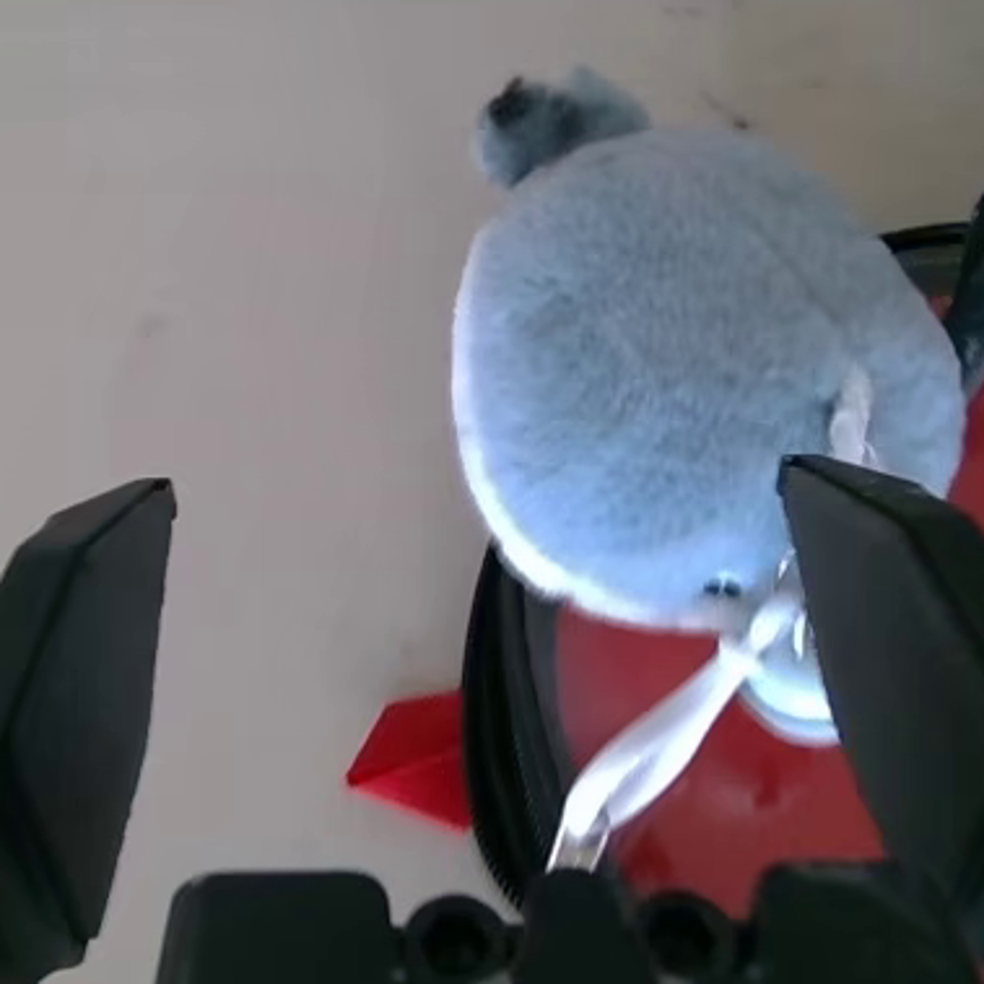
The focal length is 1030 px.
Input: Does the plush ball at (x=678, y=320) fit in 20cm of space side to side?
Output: Yes.
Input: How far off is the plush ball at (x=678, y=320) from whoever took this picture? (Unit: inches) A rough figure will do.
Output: 6
